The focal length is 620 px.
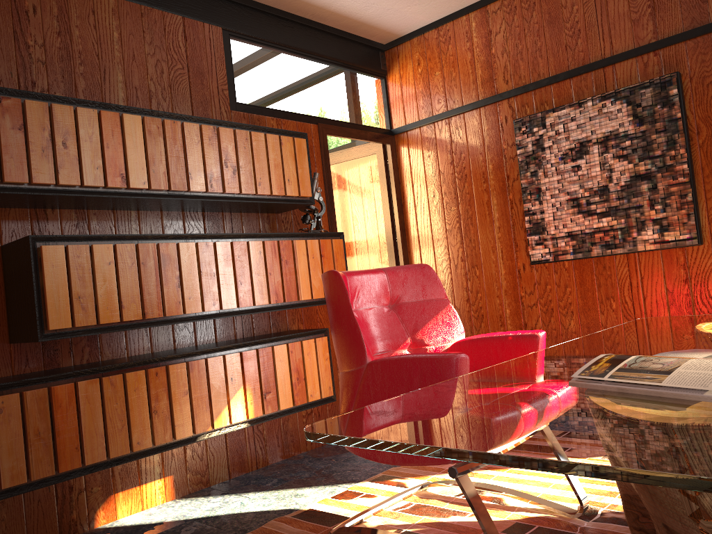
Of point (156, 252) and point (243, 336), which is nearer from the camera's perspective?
point (156, 252)

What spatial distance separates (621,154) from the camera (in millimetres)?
3247

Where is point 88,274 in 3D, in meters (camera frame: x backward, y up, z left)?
(-2.37, -0.03, 1.03)

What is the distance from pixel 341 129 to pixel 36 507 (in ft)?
8.72

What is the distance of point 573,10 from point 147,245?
8.67ft

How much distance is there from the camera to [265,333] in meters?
3.36

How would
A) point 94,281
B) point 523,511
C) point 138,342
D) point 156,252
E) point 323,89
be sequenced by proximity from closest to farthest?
point 523,511, point 94,281, point 156,252, point 138,342, point 323,89

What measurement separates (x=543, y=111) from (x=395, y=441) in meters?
3.02

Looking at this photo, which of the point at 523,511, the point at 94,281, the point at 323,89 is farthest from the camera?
the point at 323,89

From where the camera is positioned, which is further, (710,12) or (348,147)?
(348,147)

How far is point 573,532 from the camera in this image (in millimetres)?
2025

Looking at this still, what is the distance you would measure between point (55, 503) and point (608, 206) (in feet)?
9.80

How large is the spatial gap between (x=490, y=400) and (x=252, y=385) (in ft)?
6.08

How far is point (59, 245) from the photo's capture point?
2.30 meters

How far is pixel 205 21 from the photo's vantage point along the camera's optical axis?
10.8 feet

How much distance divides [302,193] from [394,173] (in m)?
1.25

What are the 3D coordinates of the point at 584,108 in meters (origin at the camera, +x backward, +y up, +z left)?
(-3.38, 0.87, -1.25)

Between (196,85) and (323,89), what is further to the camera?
(323,89)

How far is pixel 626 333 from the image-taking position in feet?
6.67

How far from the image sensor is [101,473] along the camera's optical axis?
8.64 ft

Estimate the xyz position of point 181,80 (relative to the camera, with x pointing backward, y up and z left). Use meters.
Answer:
(-3.14, 0.95, 0.89)

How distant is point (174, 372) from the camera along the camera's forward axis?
258 cm

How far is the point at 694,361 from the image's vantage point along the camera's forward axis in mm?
1110
